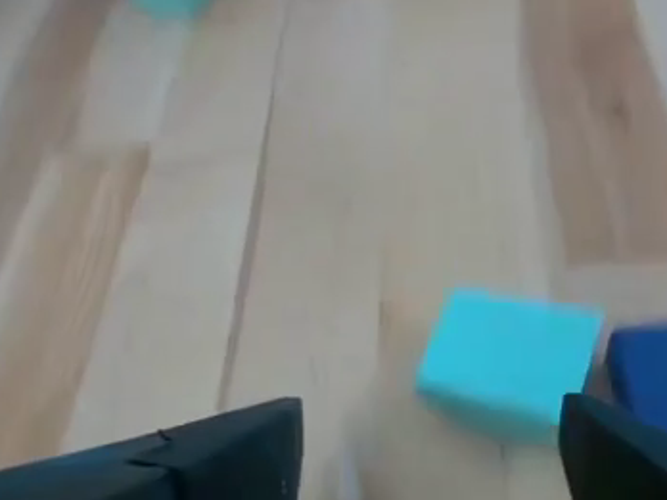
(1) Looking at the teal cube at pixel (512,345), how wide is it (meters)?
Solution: 0.034
